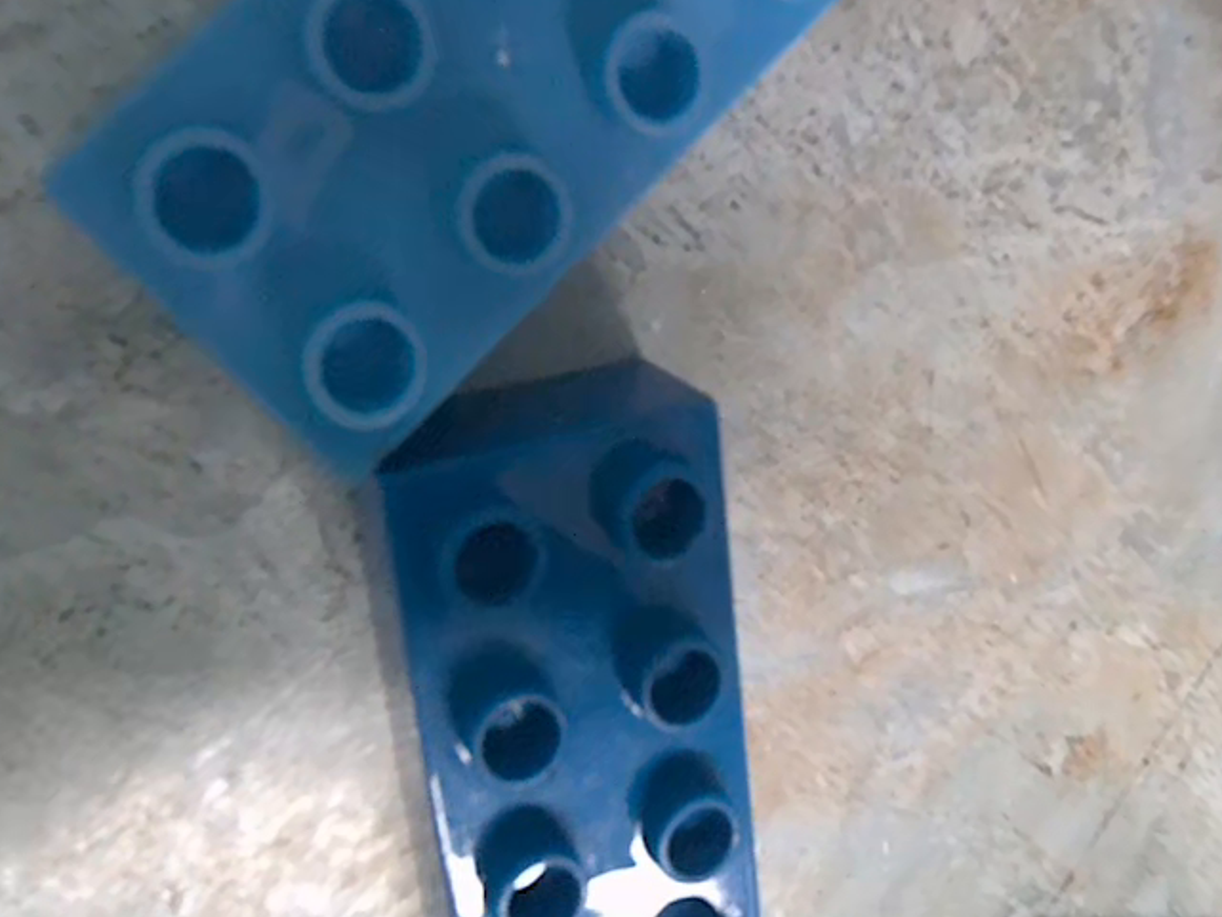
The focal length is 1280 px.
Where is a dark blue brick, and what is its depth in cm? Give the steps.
Position in the image: (576, 729)
Opposite edges: (423, 759), (742, 705)
Size in pixels = sqrt((742 - 423)**2 + (759 - 705)**2) = 324 px
Physical size ~ 3.0 cm
Depth = focal length * physical size / size in pixels = 1280 * 3.0 / 324 = 11.9 cm
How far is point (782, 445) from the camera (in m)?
0.15
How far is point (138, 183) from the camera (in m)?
0.09
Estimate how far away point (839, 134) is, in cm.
14.0
